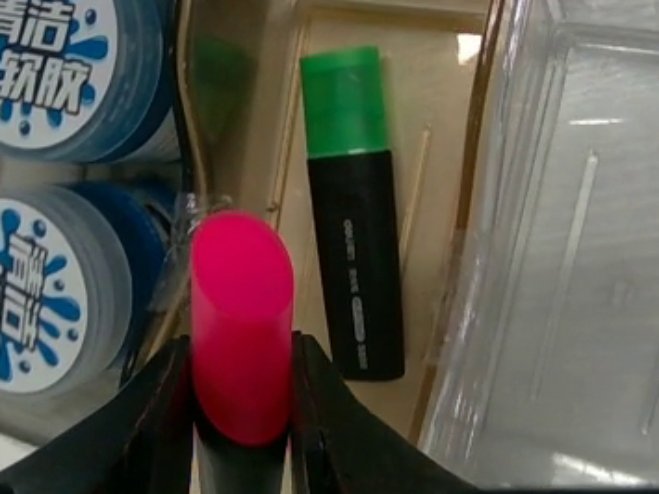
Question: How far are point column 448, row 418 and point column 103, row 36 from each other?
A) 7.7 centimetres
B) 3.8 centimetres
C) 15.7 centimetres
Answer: C

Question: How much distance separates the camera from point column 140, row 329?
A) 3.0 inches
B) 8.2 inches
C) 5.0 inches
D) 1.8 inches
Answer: B

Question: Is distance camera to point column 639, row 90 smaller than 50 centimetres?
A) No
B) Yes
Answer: B

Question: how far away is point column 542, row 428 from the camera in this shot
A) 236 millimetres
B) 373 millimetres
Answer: A

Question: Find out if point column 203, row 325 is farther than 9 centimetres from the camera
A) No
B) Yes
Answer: B

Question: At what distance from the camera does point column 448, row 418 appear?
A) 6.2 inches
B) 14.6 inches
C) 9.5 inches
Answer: C

